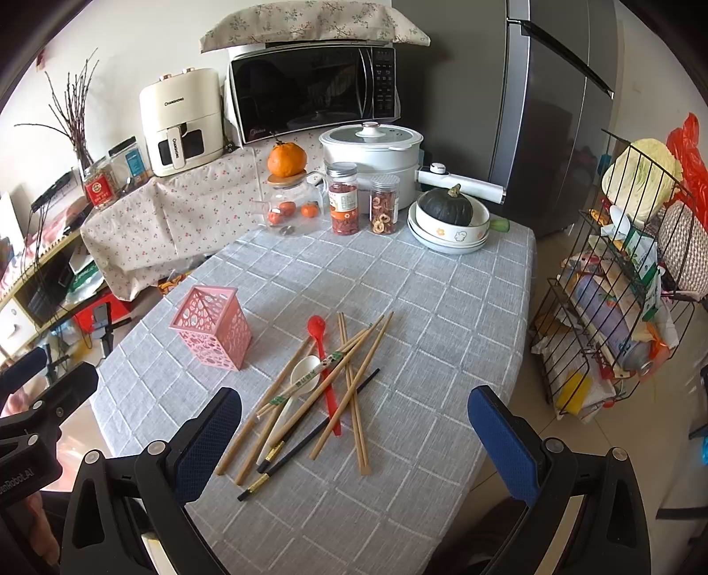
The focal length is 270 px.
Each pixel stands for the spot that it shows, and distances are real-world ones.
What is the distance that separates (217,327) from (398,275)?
309mm

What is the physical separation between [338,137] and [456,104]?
429mm

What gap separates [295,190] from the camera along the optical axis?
0.506 metres

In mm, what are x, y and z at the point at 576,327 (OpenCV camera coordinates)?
(452, 32, 424)

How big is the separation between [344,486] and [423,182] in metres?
0.589

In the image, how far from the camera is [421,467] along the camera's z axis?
0.270 metres

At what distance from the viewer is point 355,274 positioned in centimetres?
47.4

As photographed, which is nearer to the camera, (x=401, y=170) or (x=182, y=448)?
(x=182, y=448)

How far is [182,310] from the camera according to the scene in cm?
30.6

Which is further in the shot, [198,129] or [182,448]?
[198,129]

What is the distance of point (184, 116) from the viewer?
0.453 meters

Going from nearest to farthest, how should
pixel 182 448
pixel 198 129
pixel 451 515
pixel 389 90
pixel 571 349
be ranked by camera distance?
pixel 182 448
pixel 451 515
pixel 571 349
pixel 198 129
pixel 389 90

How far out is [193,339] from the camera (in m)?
0.303

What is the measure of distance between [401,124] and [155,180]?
87.0 centimetres

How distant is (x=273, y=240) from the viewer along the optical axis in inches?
21.81

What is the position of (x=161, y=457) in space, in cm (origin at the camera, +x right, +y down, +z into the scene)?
(-5.8, 4.4, 5.7)

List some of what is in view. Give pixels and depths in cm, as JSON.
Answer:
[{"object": "red spoon", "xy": [329, 398], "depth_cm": 32.5}, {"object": "white spoon", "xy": [304, 366], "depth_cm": 34.5}, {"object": "dark squash", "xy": [447, 217], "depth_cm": 44.7}, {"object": "white cooker", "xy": [371, 153], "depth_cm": 46.8}]

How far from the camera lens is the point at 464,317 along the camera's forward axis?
408mm
